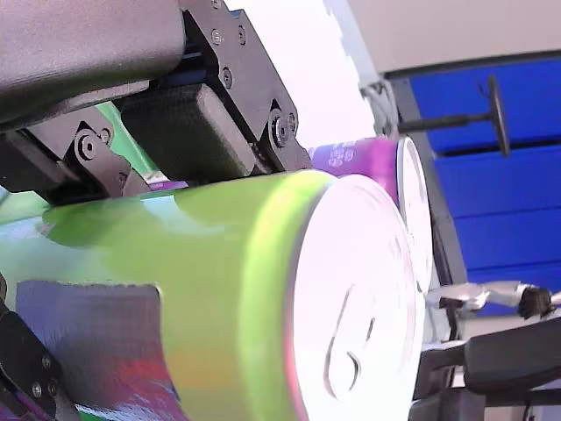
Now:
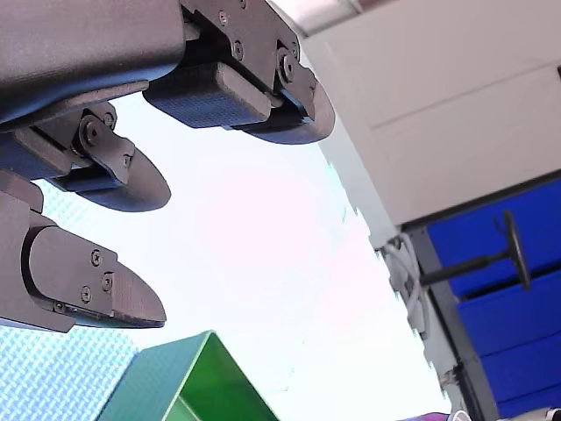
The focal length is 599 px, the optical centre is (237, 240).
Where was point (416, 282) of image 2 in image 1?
[394, 128]
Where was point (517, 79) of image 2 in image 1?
out of view
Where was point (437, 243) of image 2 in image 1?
[419, 95]
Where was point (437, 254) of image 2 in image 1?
[418, 106]
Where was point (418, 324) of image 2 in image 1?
hidden
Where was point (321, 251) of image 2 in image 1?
[285, 36]
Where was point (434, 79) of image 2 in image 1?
out of view
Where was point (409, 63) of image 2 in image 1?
out of view
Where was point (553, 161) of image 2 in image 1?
out of view
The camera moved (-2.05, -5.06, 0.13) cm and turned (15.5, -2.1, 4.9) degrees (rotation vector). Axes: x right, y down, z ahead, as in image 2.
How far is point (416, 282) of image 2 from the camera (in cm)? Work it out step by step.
Match in image 1: (394, 128)
Lens distortion: too large to triangulate
Depth ~ 231.6 cm
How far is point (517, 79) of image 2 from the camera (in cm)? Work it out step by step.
Match in image 1: out of view, so can't triangulate
Depth ~ 203.0 cm
